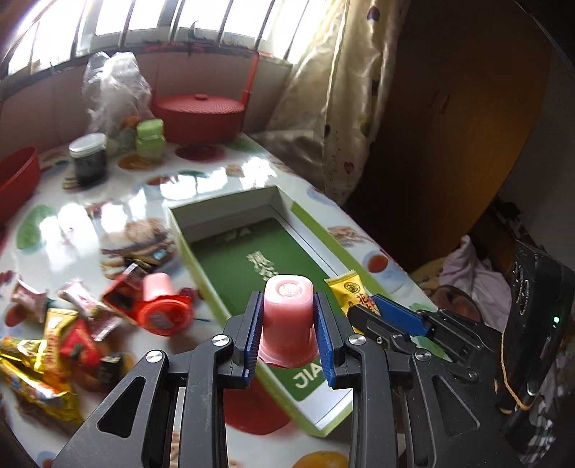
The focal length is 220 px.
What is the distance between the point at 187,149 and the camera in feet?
1.23

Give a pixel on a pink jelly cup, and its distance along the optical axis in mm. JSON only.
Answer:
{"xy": [288, 320], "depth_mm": 102}

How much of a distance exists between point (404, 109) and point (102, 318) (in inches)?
38.50

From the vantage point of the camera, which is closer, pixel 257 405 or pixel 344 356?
pixel 344 356

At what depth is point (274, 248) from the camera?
256 millimetres

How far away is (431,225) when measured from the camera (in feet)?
2.63

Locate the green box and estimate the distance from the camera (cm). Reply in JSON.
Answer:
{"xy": [230, 266], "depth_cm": 22.0}

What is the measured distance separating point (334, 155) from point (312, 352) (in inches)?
25.82

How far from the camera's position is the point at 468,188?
2.074ft

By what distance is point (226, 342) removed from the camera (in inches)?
2.99

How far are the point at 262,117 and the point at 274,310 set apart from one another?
0.77 m

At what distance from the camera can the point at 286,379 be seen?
0.517 feet

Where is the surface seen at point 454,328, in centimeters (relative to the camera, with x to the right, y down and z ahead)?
(13.3, 6.8, 12.7)

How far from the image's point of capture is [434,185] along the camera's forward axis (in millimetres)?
733

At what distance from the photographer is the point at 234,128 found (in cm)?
44.0

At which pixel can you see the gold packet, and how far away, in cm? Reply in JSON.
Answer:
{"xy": [350, 292], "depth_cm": 17.5}

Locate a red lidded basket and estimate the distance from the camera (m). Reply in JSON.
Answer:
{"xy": [199, 115], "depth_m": 0.354}

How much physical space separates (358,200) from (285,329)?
96.2 cm

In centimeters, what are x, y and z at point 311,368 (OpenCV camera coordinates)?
(2.2, 11.0, 17.0)

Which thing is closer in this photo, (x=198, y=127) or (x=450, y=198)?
(x=198, y=127)

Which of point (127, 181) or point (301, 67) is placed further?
point (301, 67)

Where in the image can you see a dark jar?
(88, 160)

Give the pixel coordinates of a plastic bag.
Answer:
[111,90]
